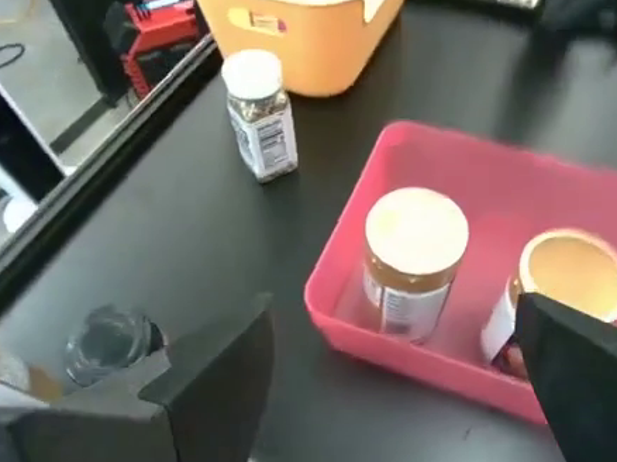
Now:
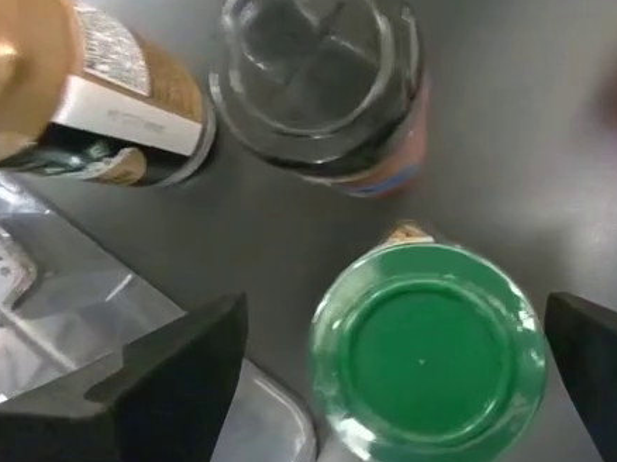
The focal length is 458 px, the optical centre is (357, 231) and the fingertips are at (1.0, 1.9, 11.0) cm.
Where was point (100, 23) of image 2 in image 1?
[6, 357]
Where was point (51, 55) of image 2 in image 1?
out of view
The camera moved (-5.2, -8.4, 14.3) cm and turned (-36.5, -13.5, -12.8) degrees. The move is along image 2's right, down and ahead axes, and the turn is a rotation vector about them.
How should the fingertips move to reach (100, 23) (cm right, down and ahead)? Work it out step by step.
Same point in image 1: (6, 357)
Lens distortion: too large to triangulate
Estimated depth ~ 13.1 cm
Right of the camera = (x - centre x) * depth / focal length = (100 - 357) * 13.1 / 458 = -7.4 cm
Down from the camera = (y - centre y) * depth / focal length = (23 - 231) * 13.1 / 458 = -5.9 cm
Offset = (right, down, depth) - fingertips = (-7.4, -5.9, 13.1) - (1.0, 1.9, 11.0) = (-8.4, -7.8, 2.1) cm
If I closed now, would that point be between the fingertips? no
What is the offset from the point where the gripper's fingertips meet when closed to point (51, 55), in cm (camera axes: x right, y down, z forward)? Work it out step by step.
Same point in image 1: out of view, so can't triangulate
Estimated depth ~ 10.9 cm
Right of the camera = (x - centre x) * depth / focal length = (51 - 357) * 10.9 / 458 = -7.3 cm
Down from the camera = (y - centre y) * depth / focal length = (55 - 231) * 10.9 / 458 = -4.2 cm
Offset = (right, down, depth) - fingertips = (-7.3, -4.2, 10.9) - (1.0, 1.9, 11.0) = (-8.3, -6.1, -0.1) cm
If I closed now, would that point be between the fingertips? no
